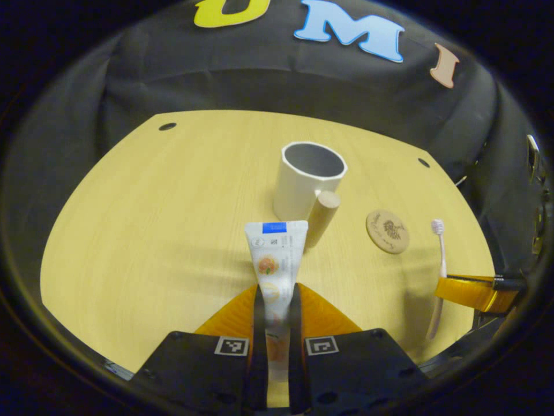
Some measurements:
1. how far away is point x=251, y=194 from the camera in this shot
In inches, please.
11.4 in.
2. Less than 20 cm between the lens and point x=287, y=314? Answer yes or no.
Yes.
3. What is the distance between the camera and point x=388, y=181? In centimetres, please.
37.1 cm.
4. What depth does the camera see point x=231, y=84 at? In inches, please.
19.3 in.
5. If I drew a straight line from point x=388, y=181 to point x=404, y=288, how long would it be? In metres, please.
0.275 m.
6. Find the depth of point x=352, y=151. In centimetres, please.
43.7 cm.
